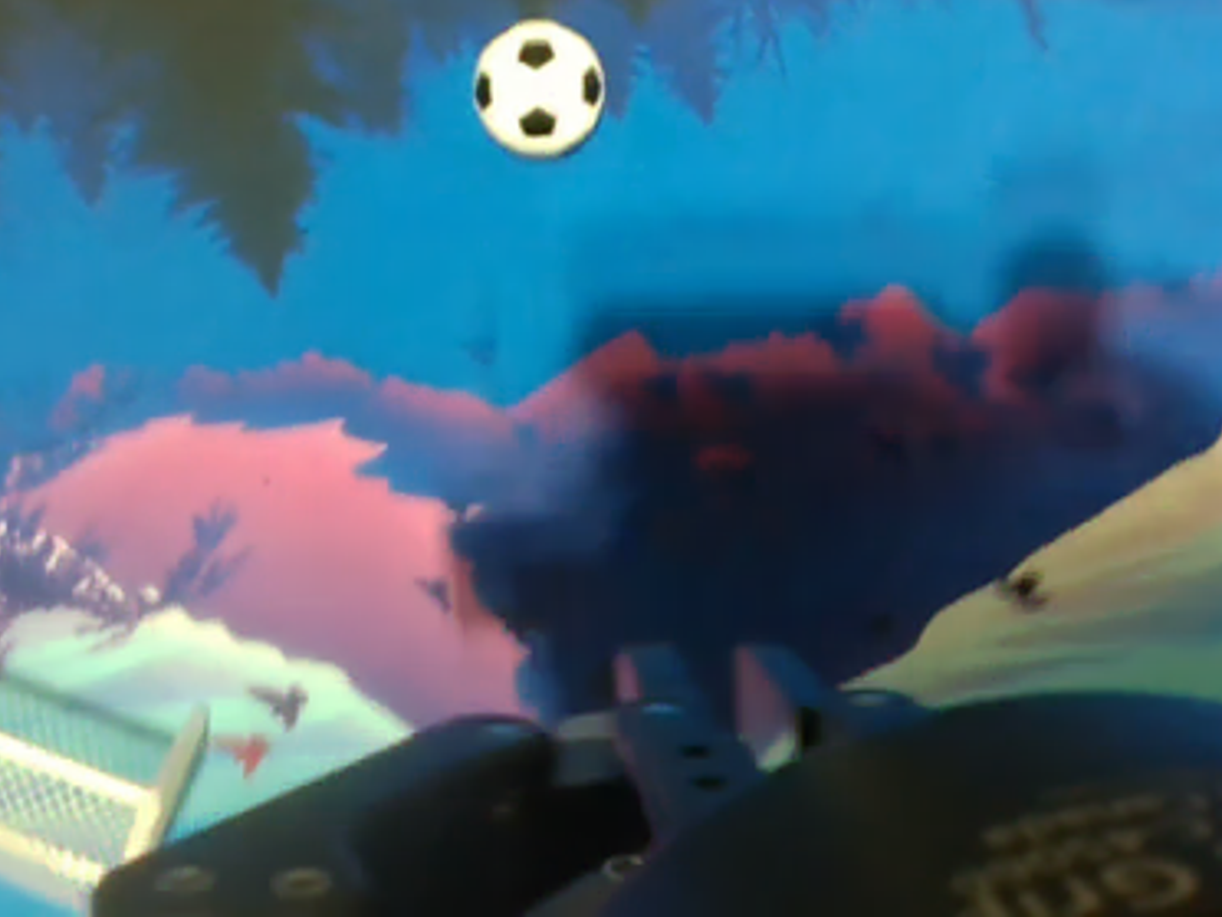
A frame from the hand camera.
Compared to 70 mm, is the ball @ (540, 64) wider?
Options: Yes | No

No

